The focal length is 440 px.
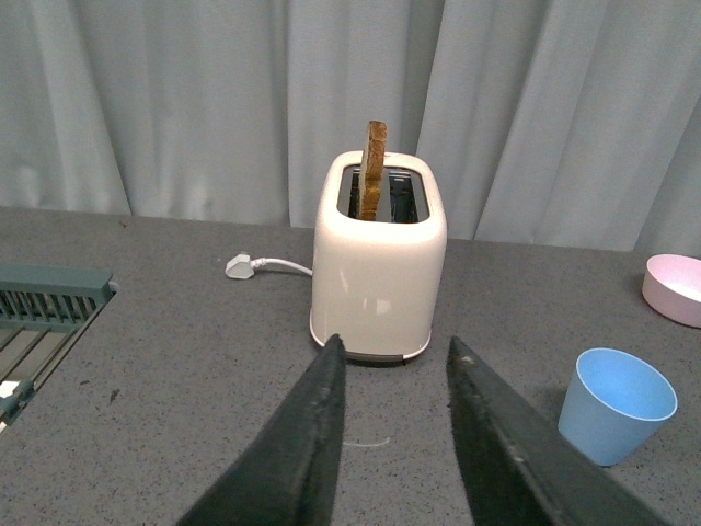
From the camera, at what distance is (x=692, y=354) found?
518 millimetres

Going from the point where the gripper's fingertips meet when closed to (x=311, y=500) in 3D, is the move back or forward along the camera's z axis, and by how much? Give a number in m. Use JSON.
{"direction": "back", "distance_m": 0.036}

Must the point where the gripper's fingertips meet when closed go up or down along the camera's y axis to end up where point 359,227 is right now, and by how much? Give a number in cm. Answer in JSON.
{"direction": "up", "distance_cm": 5.6}

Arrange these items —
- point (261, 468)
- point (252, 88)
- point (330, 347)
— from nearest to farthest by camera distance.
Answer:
1. point (261, 468)
2. point (330, 347)
3. point (252, 88)

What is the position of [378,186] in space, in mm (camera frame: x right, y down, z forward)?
(26, -74, 395)

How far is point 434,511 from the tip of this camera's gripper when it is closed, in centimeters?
30.6

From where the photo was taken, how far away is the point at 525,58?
0.573m

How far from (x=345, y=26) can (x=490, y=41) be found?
0.189 metres

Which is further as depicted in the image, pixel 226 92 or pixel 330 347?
pixel 226 92

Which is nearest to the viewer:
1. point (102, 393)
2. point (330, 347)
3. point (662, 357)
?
point (330, 347)

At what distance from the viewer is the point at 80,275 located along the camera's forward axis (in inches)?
22.72

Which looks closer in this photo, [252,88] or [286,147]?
[252,88]

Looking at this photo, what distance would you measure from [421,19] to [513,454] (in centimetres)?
61.5

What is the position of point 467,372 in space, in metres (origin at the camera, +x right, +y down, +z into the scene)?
(0.023, 0.020, 0.085)

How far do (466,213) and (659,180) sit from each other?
11.17 inches

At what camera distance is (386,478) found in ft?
1.205

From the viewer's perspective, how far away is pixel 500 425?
0.234ft

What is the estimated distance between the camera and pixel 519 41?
56.6 centimetres

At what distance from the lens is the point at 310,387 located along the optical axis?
0.079 metres

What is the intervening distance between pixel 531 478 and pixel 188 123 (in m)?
0.688

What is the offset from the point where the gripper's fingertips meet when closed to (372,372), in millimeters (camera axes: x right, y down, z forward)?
(14, 91, 365)

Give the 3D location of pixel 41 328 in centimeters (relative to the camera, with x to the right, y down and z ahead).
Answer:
(-41.2, 7.8, 57.8)

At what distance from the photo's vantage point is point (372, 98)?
1.987ft

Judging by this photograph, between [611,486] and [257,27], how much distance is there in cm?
64.1

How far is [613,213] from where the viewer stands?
67.3cm

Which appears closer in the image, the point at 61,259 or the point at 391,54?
the point at 391,54

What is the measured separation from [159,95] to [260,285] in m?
0.317
